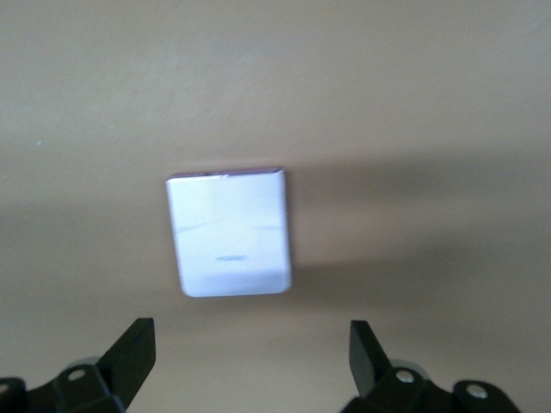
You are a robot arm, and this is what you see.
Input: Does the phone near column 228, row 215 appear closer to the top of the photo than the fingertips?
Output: Yes.
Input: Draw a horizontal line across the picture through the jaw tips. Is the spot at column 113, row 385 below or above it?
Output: Below.
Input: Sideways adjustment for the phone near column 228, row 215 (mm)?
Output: Left: 20 mm.
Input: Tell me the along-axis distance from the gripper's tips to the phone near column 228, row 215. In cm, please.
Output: 5.7 cm.
